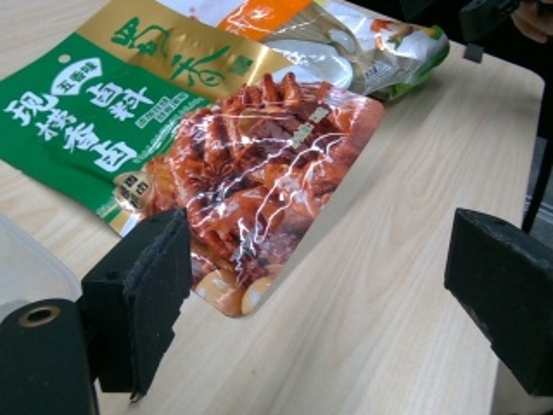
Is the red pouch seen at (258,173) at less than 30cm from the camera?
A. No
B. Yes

B. Yes

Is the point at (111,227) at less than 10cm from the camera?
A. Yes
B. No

B. No

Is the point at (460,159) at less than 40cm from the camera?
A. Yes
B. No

A. Yes

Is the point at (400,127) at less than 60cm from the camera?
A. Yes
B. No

A. Yes

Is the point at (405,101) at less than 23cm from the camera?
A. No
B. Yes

A. No

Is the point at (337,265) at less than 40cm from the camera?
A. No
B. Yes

B. Yes

